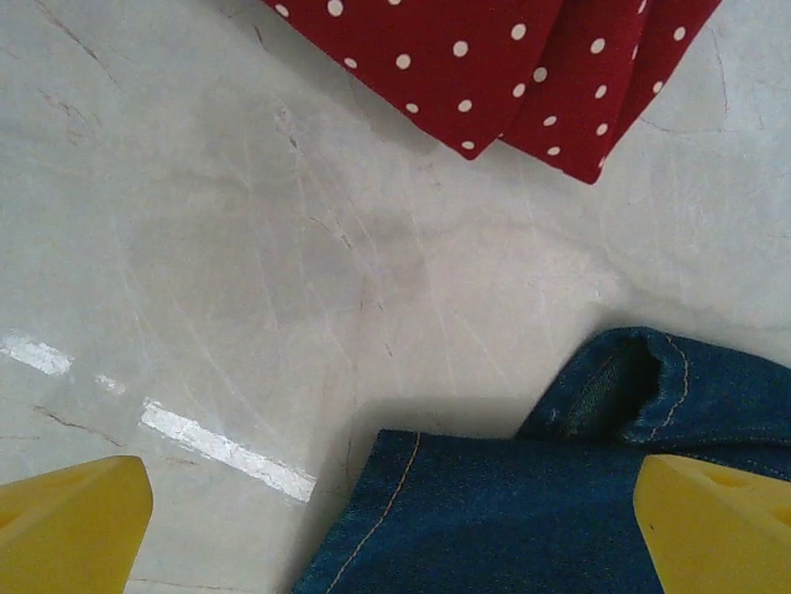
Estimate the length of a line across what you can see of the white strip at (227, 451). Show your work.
Physical size ≈ 6.2 cm
Edge pixels: (144, 412), (311, 492)
Size in pixels = √((311 − 144)² + (492 − 412)²) = 185 px
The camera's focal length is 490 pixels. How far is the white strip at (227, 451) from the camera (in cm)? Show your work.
Distance from the camera = focal length × physical size / size in pixels = 490 × 6.2 / 185 = 16.4 cm
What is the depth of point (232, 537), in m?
0.17
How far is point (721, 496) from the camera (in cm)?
7.2
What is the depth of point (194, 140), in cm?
13.0
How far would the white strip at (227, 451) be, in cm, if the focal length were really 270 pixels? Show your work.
Distance from the camera = focal length × physical size / size in pixels = 270 × 6.2 / 185 = 9.0 cm
